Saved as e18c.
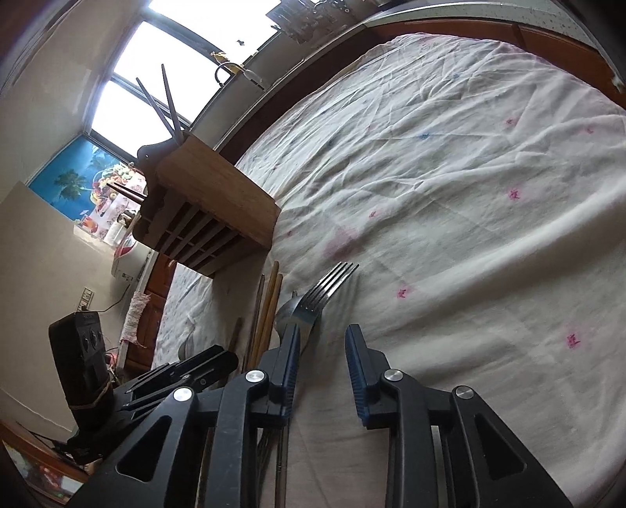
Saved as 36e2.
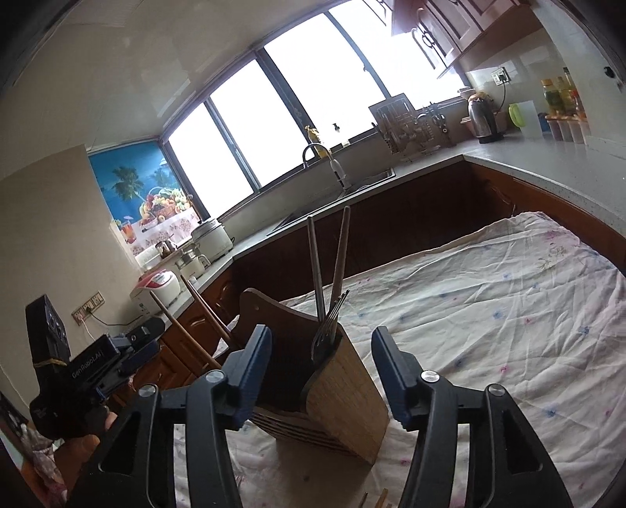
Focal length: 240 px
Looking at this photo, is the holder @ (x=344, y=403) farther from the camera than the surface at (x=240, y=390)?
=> yep
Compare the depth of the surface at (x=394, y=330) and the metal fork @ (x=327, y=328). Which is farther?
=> the surface at (x=394, y=330)
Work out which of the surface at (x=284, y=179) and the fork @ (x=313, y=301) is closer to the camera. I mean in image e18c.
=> the fork @ (x=313, y=301)
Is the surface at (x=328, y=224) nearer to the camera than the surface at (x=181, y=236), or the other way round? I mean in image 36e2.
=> the surface at (x=328, y=224)
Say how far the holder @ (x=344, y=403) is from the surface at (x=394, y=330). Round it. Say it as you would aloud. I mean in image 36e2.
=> eighteen centimetres
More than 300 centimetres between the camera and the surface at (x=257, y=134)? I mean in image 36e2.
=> nope
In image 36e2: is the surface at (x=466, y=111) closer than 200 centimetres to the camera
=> yep
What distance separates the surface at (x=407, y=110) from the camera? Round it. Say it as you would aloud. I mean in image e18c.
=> seventeen centimetres
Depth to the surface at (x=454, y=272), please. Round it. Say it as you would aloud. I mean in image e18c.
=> ten centimetres
